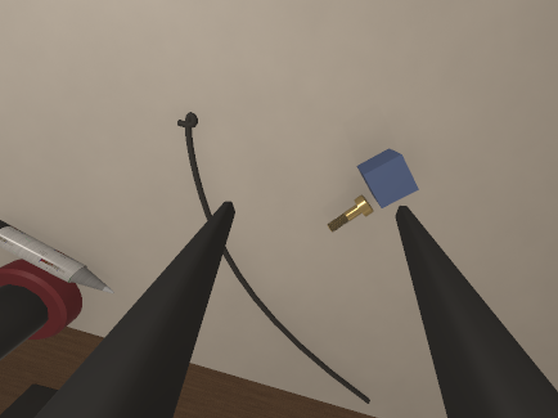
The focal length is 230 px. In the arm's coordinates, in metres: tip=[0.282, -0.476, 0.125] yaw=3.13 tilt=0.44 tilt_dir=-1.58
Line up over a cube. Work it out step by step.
Cube: at (387, 178)
Going straight down, the gripper lands at: (315, 163)
Error right in the picture: about 0.056 m
Error up in the picture: about -0.003 m
Picture right, in the arm's axes = (cos(yaw), sin(yaw)) = (cos(3.13), sin(3.13)) = (-1.000, 0.012)
Picture up, in the arm's axes = (-sin(yaw), cos(yaw)) = (-0.012, -1.000)
Move = error right * picture right + error up * picture up = 0.056 * (-1.000, 0.012) + (-0.003) * (-0.012, -1.000) = (-0.056, 0.004) m
Goal = tip + move = (0.282, -0.476) + (-0.056, 0.004) = (0.226, -0.472) m
Length of the move = sqrt((-0.056)^2 + 0.004^2) = 0.056 m
Lined up before the move (within 0.02 m)? 0.056 >= 0.02, so no
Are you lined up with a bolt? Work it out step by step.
Bolt: at (351, 214)
Going straight down, the gripper lands at: (315, 163)
Error right in the picture: about 0.034 m
Error up in the picture: about -0.044 m
Picture right, in the arm's axes = (cos(yaw), sin(yaw)) = (cos(3.13), sin(3.13)) = (-1.000, 0.012)
Picture up, in the arm's axes = (-sin(yaw), cos(yaw)) = (-0.012, -1.000)
Move = error right * picture right + error up * picture up = 0.034 * (-1.000, 0.012) + (-0.044) * (-0.012, -1.000) = (-0.033, 0.044) m
Goal = tip + move = (0.282, -0.476) + (-0.033, 0.044) = (0.249, -0.432) m
Length of the move = sqrt((-0.033)^2 + 0.044^2) = 0.055 m
Lined up (within 0.02 m)? 0.055 >= 0.02, so no
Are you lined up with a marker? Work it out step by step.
Marker: at (41, 255)
Going straight down, the gripper lands at: (315, 163)
Error right in the picture: about -0.267 m
Error up in the picture: about -0.095 m
Picture right, in the arm's axes = (cos(yaw), sin(yaw)) = (cos(3.13), sin(3.13)) = (-1.000, 0.012)
Picture up, in the arm's axes = (-sin(yaw), cos(yaw)) = (-0.012, -1.000)
Move = error right * picture right + error up * picture up = -0.267 * (-1.000, 0.012) + (-0.095) * (-0.012, -1.000) = (0.268, 0.092) m
Goal = tip + move = (0.282, -0.476) + (0.268, 0.092) = (0.550, -0.384) m
Length of the move = sqrt(0.268^2 + 0.092^2) = 0.283 m
Lined up (within 0.02 m)? 0.283 >= 0.02, so no
